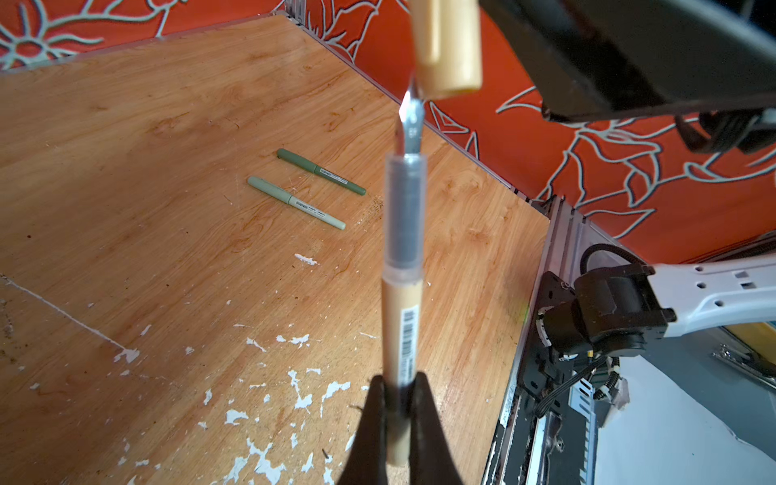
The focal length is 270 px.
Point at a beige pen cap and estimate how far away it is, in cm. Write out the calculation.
Position in the image: (445, 21)
Endpoints: (414, 50), (481, 46)
Size in the image = √((481 − 414)² + (50 − 46)²) = 67 px
True size ≈ 1.3 cm
Distance = focal length × true size ÷ size in the image = 270 × 1.3 ÷ 67 = 5.2 cm
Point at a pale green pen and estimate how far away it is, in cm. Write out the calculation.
Position in the image: (270, 189)
Endpoints: (248, 178), (345, 226)
Size in the image = √((345 − 248)² + (226 − 178)²) = 108 px
True size ≈ 14.1 cm
Distance = focal length × true size ÷ size in the image = 270 × 14.1 ÷ 108 = 35.2 cm
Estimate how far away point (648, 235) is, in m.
0.559
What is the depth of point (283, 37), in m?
0.554
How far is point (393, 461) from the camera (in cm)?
6.1
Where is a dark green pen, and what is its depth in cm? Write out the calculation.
Position in the image: (284, 154)
Endpoints: (277, 151), (365, 192)
Size in the image = √((365 − 277)² + (192 − 151)²) = 97 px
True size ≈ 14.1 cm
Distance = focal length × true size ÷ size in the image = 270 × 14.1 ÷ 97 = 39.2 cm
